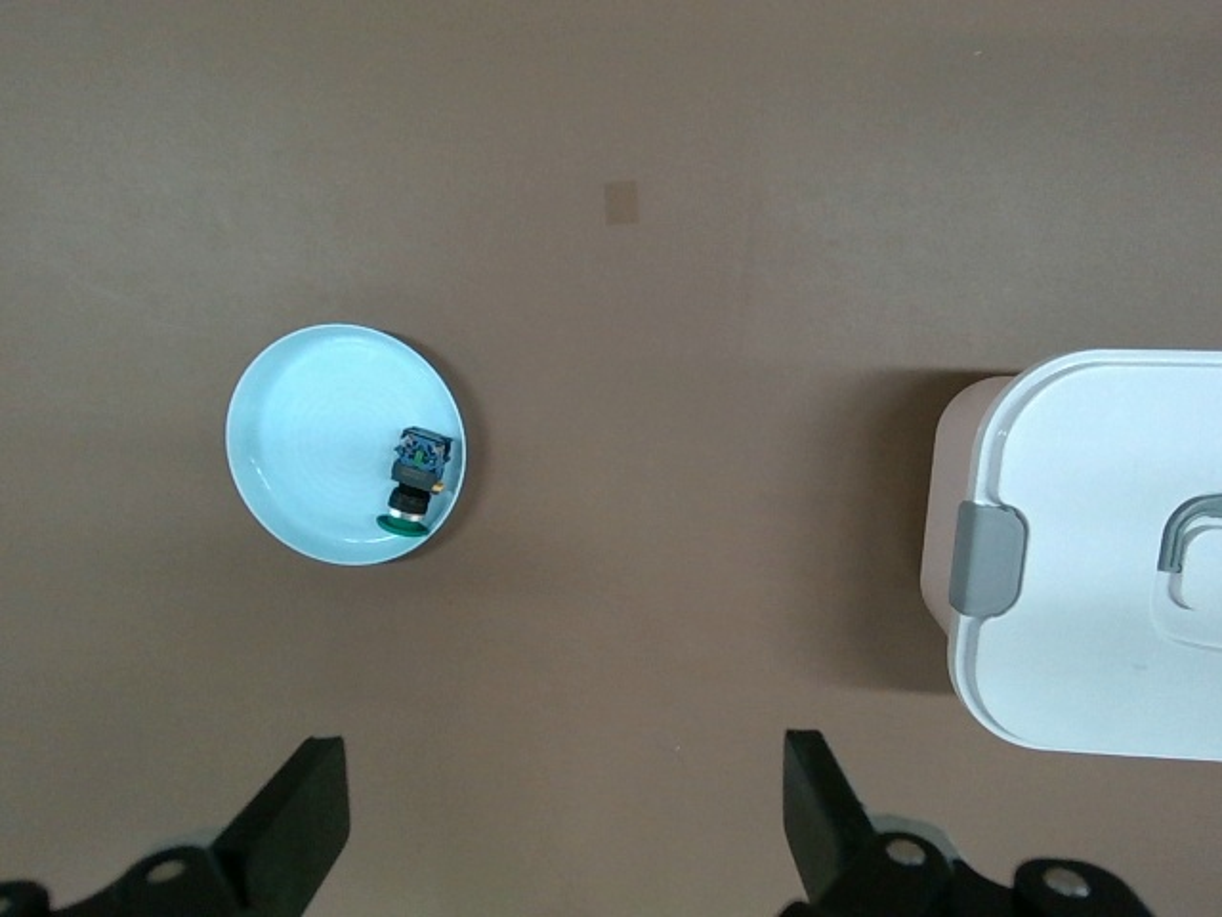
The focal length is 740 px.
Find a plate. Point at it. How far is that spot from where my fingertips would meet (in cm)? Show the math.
Where the fingertips would meet: pixel (570, 747), depth ≈ 16.4 cm
Plate: pixel (325, 402), depth ≈ 56.7 cm
Forward = object depth − fingertip depth = 56.7 − 16.4 = 40.3 cm
Right of the fingertips ≈ -21.4 cm
Down from the fingertips ≈ -11.2 cm
Total distance = √(forward² + right² + down²) = √(40.3² + (-21.4)² + (-11.2)²) = 47.0 cm
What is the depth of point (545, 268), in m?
0.54
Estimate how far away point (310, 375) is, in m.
0.56
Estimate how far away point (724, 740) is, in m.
0.61
